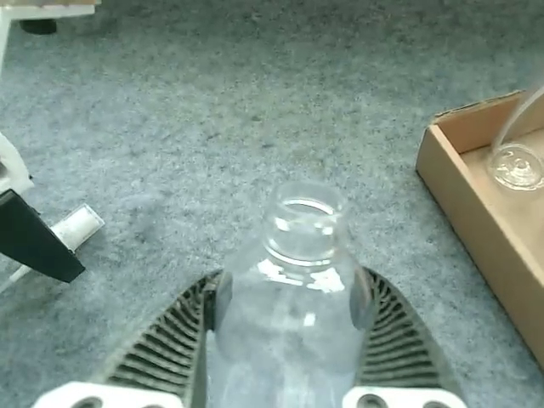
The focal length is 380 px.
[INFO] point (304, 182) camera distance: 25.1 cm
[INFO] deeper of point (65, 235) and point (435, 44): Point (435, 44)
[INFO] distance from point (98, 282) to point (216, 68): 18.9 cm
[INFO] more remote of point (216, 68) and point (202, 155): Point (216, 68)
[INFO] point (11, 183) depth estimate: 16.7 cm
